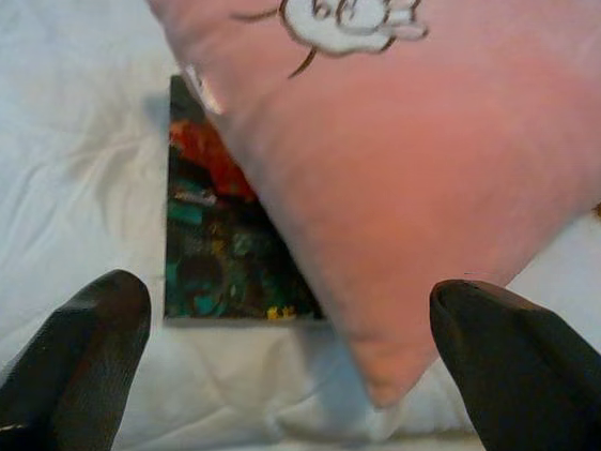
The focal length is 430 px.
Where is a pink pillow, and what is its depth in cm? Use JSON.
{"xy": [418, 162], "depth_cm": 21.3}
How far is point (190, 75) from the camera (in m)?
0.259
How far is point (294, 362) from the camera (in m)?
0.291
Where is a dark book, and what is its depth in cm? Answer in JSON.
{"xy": [221, 258], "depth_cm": 29.5}
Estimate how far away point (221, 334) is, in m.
0.281
